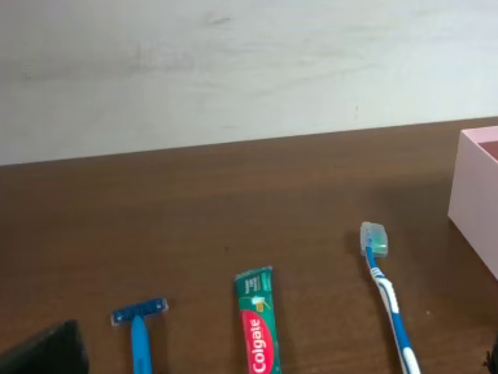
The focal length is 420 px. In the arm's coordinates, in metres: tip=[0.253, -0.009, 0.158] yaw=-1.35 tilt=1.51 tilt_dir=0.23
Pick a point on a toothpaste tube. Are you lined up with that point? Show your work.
Toothpaste tube: at (253, 282)
Going straight down, the gripper lands: below the picture
Offset right in the picture: about -0.041 m
Offset up in the picture: about 0.180 m
Picture right, in the arm's axes = (cos(yaw), sin(yaw)) = (cos(-1.35), sin(-1.35)) = (0.219, -0.976)
Picture up, in the arm's axes = (-sin(yaw), cos(yaw)) = (0.976, 0.219)
Move = offset right * picture right + offset up * picture up = -0.041 * (0.219, -0.976) + 0.180 * (0.976, 0.219) = (0.167, 0.079) m
New position = tip + move = (0.253, -0.009) + (0.167, 0.079) = (0.420, 0.070) m
Distance to move = sqrt(0.167^2 + 0.079^2) = 0.185 m
Lined up (within 0.02 m)? 0.185 >= 0.02, so no
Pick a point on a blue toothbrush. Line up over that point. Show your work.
Blue toothbrush: at (374, 235)
Going straight down, the gripper lands: below the picture
Offset right in the picture: about 0.062 m
Offset up in the picture: about 0.239 m
Picture right, in the arm's axes = (cos(yaw), sin(yaw)) = (cos(-1.35), sin(-1.35)) = (0.219, -0.976)
Picture up, in the arm's axes = (-sin(yaw), cos(yaw)) = (0.976, 0.219)
Move = offset right * picture right + offset up * picture up = 0.062 * (0.219, -0.976) + 0.239 * (0.976, 0.219) = (0.247, -0.008) m
New position = tip + move = (0.253, -0.009) + (0.247, -0.008) = (0.500, -0.017) m
Distance to move = sqrt(0.247^2 + (-0.008)^2) = 0.247 m
Already lined up (within 0.02 m)? 0.247 >= 0.02, so no
